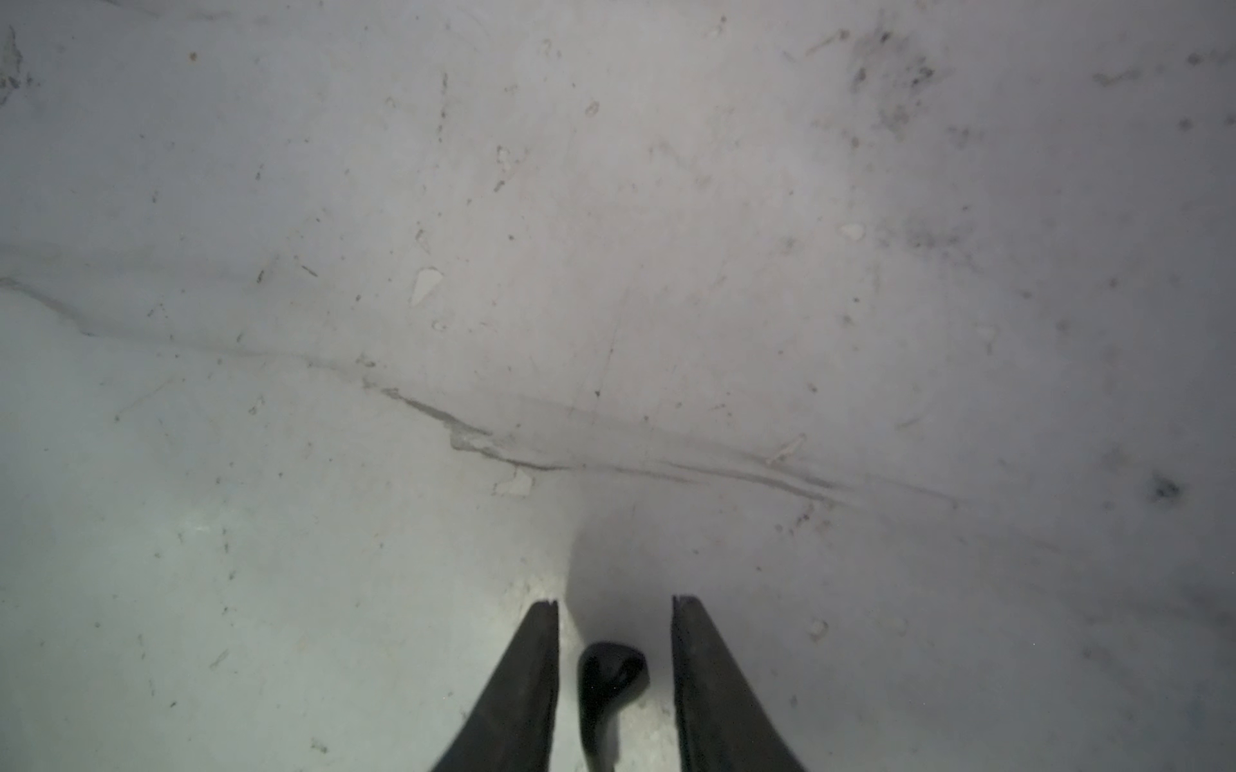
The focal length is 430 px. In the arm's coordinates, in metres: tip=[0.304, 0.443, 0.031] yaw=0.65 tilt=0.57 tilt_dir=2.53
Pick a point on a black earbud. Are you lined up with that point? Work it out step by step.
Black earbud: pixel (611, 675)
Going straight down, the gripper lands at: (621, 604)
Gap right in the image: about -0.001 m
Gap up in the image: about -0.015 m
Image right, in the arm's axes = (cos(yaw), sin(yaw)) = (cos(0.65), sin(0.65)) = (0.796, 0.605)
Image up, in the arm's axes = (-sin(yaw), cos(yaw)) = (-0.605, 0.796)
Move = gap right * image right + gap up * image up = -0.001 * (0.796, 0.605) + (-0.015) * (-0.605, 0.796) = (0.008, -0.013) m
Target = tip + move = (0.304, 0.443) + (0.008, -0.013) = (0.312, 0.430) m
Distance to move = sqrt(0.008^2 + (-0.013)^2) = 0.015 m
Lined up (within 0.02 m)? 0.015 < 0.02, so yes
